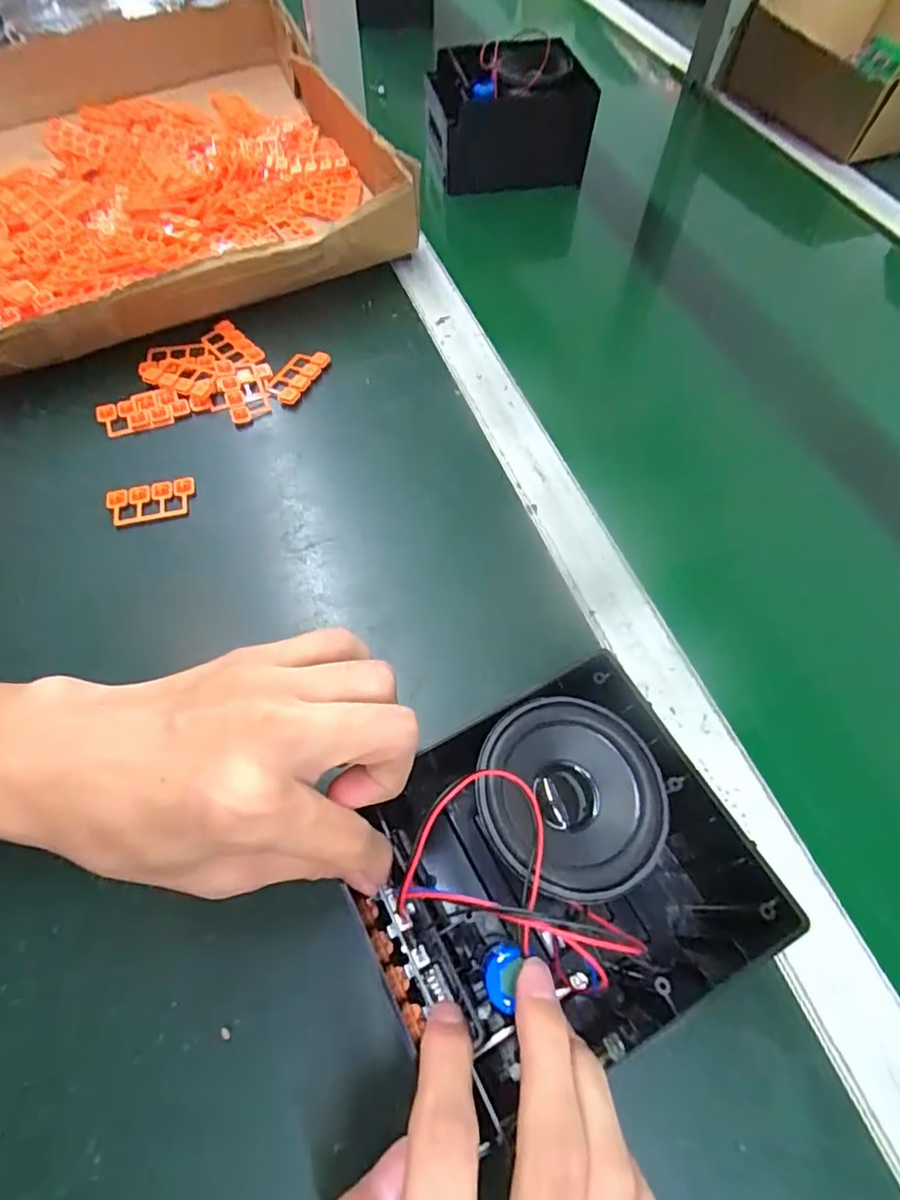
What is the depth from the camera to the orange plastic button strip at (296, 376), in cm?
42.2
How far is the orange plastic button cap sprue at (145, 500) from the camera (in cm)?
36.6
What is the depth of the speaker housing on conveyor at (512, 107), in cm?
58.0
